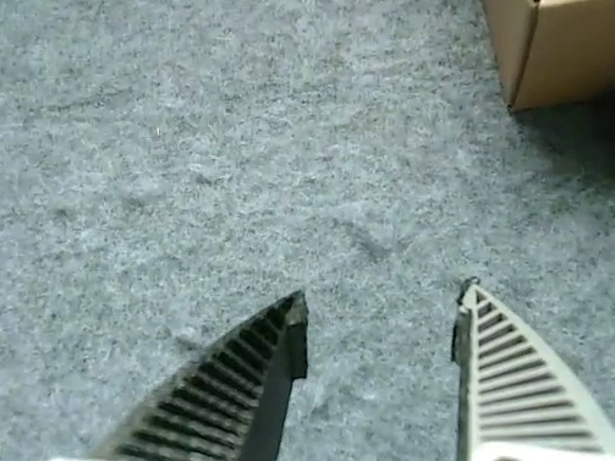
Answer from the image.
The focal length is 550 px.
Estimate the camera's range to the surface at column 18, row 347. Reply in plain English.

The surface at column 18, row 347 sits about 189 mm away.

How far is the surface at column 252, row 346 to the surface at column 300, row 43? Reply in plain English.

Just about 130 mm.

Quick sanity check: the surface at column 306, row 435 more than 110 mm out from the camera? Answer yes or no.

Yes

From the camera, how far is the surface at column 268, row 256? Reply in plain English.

Estimated at 180 mm.

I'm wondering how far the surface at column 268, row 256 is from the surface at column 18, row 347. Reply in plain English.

About 88 mm apart.

